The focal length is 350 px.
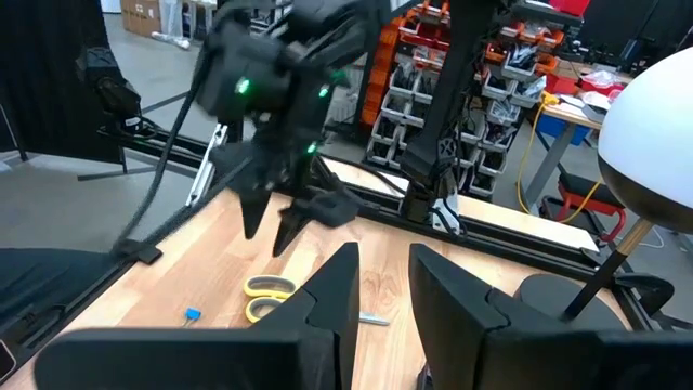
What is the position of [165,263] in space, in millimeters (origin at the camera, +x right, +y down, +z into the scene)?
(-246, 90, 464)

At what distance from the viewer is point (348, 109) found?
275.6 cm

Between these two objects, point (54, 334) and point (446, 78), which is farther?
point (446, 78)

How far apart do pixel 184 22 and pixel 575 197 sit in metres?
4.280

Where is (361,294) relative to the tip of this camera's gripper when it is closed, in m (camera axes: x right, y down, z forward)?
(0.007, 0.118, 0.376)

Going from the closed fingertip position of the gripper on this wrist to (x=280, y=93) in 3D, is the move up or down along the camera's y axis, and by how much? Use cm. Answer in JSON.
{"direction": "up", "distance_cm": 11.1}

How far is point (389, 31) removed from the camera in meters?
2.184

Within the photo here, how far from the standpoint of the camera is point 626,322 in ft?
1.735

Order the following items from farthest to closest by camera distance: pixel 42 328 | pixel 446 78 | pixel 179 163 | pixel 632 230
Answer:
pixel 179 163 > pixel 446 78 > pixel 632 230 > pixel 42 328

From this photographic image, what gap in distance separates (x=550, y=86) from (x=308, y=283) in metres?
2.569

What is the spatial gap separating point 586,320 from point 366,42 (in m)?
0.475

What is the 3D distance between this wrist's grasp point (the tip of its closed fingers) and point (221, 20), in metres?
0.248

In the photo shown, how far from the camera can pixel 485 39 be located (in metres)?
0.460

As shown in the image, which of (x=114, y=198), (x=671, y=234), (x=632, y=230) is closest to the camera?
(x=632, y=230)

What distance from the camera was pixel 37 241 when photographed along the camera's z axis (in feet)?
4.789

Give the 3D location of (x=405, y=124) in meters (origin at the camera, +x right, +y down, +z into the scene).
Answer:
(0.353, -0.447, 2.143)

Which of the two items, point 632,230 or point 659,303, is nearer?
point 632,230

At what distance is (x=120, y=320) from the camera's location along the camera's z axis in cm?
38.7

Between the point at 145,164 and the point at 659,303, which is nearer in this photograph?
the point at 659,303

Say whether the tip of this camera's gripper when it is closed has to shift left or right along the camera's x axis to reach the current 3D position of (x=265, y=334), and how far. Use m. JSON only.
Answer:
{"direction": "left", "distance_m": 0.019}

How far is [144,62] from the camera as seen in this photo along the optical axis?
3506mm

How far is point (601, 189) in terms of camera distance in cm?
209.9

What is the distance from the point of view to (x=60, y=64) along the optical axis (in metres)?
1.670

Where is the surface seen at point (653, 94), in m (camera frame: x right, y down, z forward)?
(0.303, -0.101, 0.341)

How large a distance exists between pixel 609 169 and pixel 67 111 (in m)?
2.287

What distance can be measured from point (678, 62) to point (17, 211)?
2.225 m

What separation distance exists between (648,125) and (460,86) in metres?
0.221
